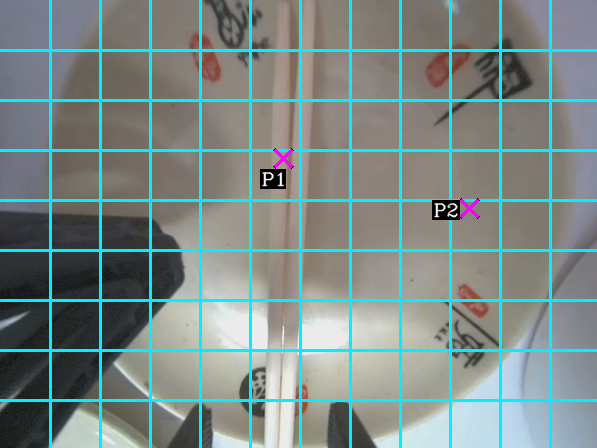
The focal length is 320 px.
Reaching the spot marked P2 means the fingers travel 6.6 cm to the right, 5.0 cm up and 3.2 cm forward.
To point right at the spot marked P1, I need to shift 0.8 cm to the right and 6.5 cm up.
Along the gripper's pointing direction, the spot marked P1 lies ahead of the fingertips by 3.1 cm.
